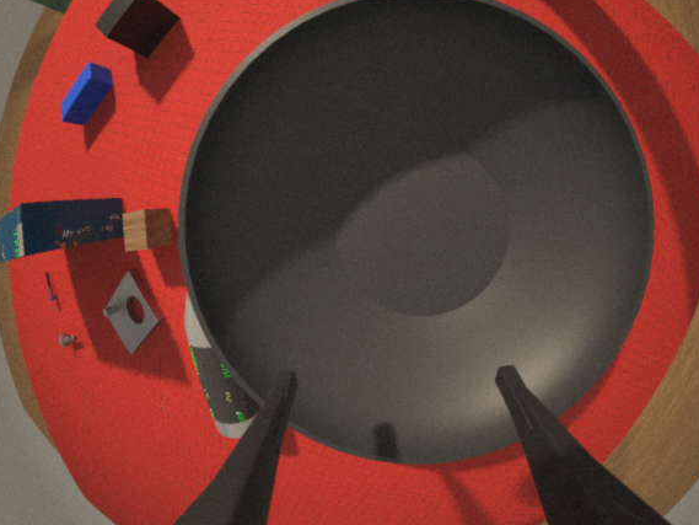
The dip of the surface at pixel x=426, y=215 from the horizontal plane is 0 deg.
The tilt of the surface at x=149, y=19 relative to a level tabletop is 90 deg.
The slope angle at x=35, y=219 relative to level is 90 deg.
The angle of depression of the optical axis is 77 deg.
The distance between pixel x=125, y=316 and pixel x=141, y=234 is 104 mm.
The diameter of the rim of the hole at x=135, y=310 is 28 mm.
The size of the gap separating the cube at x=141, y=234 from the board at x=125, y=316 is 31 mm.
